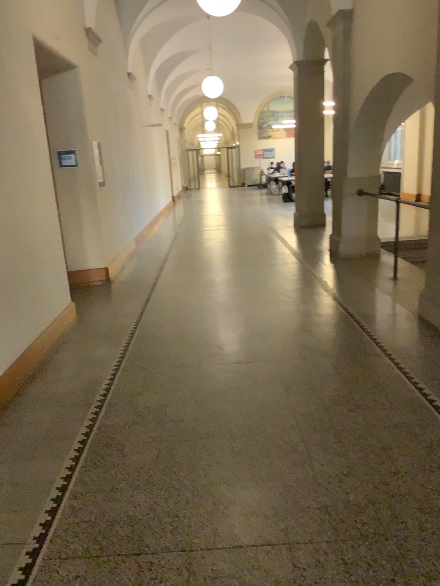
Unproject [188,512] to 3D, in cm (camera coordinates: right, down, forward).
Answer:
(-14, 101, 216)

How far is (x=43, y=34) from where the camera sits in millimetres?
4508

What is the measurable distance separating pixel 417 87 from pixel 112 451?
164 inches

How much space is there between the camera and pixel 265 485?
232 centimetres

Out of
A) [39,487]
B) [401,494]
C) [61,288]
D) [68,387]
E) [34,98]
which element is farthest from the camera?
[61,288]

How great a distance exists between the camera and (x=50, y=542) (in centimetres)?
203

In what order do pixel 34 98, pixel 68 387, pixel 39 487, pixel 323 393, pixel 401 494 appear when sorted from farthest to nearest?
pixel 34 98, pixel 68 387, pixel 323 393, pixel 39 487, pixel 401 494

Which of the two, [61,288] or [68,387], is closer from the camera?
[68,387]

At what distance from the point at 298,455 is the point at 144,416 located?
1001mm

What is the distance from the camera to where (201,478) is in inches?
94.3

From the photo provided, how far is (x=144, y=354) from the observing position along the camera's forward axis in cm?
398

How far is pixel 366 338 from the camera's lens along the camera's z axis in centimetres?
400

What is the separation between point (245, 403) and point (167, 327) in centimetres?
165

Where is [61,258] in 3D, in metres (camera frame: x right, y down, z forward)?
(-1.59, -0.28, 4.91)

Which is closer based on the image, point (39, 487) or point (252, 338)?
point (39, 487)

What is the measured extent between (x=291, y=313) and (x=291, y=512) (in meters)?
2.75

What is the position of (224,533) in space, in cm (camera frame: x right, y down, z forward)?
(2, 103, 203)

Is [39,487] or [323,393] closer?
[39,487]

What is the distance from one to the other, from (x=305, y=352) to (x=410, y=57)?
3.04 metres

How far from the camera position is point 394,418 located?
9.24ft

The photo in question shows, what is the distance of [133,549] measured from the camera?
1.97 metres

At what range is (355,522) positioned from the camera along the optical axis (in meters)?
2.05

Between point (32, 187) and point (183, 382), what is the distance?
2032mm
